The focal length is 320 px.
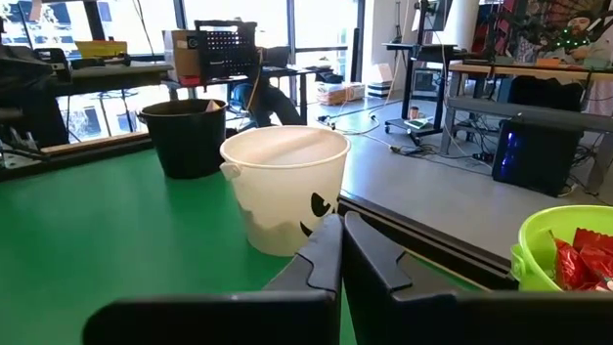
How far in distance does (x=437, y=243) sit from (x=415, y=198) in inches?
82.00

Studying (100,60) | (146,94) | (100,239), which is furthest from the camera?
(146,94)

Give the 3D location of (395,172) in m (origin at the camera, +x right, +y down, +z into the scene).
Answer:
(0.790, 0.000, 2.803)

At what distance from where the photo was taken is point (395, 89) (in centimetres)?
567.2

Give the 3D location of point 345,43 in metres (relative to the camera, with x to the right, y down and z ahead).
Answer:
(0.621, -2.038, 4.997)

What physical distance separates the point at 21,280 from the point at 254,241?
236 millimetres

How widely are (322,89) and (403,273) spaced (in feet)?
17.410

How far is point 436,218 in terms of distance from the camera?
207.1 centimetres

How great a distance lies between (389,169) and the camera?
9.362 feet

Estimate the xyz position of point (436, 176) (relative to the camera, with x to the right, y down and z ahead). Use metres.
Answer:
(1.117, 0.033, 2.698)

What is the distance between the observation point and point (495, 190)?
244.5 centimetres

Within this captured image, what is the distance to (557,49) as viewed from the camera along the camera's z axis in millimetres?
2607

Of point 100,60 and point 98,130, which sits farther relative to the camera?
point 98,130

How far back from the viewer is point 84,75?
0.966 meters

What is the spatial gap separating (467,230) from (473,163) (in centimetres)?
127.8

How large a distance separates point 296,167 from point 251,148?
0.413 feet

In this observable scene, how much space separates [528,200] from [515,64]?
3.824 feet

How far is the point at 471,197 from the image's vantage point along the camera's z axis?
2327 mm

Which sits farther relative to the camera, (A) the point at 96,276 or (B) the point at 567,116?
(B) the point at 567,116

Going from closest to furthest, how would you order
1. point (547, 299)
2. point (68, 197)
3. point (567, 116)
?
point (547, 299) < point (68, 197) < point (567, 116)

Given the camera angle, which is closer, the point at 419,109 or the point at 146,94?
the point at 146,94

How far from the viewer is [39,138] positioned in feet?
2.780

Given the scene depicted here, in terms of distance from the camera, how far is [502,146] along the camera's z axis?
2.546m
